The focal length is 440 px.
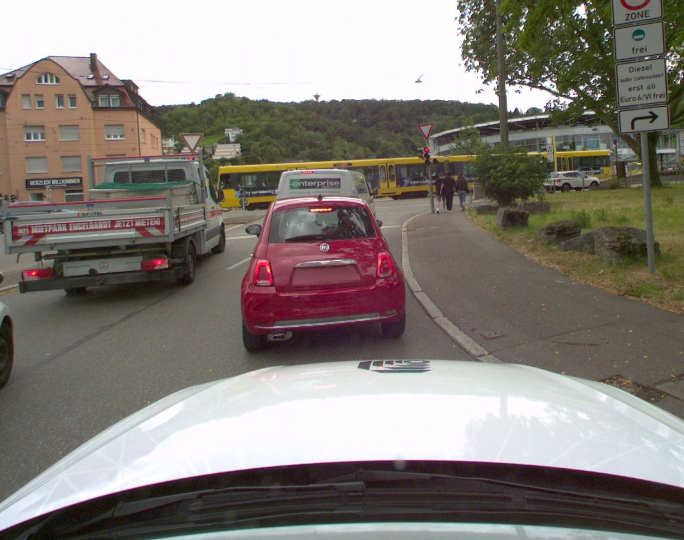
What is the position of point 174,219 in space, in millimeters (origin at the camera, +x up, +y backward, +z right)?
(770, -6775, -2439)

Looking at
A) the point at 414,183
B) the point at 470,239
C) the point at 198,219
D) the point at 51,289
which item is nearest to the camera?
the point at 51,289

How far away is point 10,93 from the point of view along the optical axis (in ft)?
148

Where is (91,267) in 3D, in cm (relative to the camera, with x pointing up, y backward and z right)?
(9, -699, -363)

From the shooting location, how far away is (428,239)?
10.9 metres

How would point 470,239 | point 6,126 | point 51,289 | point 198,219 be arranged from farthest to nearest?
1. point 6,126
2. point 470,239
3. point 198,219
4. point 51,289

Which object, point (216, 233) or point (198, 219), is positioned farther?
point (216, 233)

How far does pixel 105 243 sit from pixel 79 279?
2.27 ft

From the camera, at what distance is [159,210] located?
27.9 feet

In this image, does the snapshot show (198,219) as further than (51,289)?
Yes

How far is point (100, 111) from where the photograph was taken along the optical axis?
47048 millimetres

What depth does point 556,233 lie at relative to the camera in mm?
8338

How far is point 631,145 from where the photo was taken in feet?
71.2

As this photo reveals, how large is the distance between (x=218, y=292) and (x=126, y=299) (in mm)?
1256

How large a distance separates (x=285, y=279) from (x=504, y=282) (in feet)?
11.4

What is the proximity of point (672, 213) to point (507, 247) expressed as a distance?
5.62 meters

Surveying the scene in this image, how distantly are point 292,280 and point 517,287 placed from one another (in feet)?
10.8

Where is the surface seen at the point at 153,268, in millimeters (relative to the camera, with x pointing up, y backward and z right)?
(65, -7016, -2775)

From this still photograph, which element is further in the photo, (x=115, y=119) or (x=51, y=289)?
(x=115, y=119)

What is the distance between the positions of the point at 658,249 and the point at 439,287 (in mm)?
3928

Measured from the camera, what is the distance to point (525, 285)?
5986mm

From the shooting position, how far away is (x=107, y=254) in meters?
6.95

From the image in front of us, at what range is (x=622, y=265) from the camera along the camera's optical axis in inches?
239
